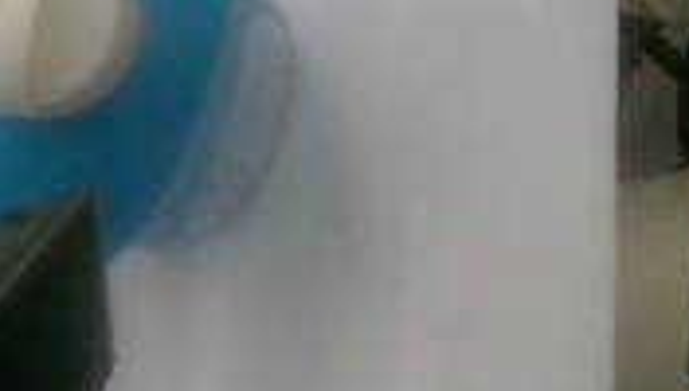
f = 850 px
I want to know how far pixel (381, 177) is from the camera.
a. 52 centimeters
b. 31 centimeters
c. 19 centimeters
b
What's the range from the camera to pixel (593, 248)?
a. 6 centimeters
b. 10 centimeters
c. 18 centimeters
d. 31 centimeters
d
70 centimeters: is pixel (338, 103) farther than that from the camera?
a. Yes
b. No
b
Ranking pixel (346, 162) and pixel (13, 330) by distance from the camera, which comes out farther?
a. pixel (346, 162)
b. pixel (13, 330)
a
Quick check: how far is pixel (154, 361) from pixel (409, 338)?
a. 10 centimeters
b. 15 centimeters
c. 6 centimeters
a
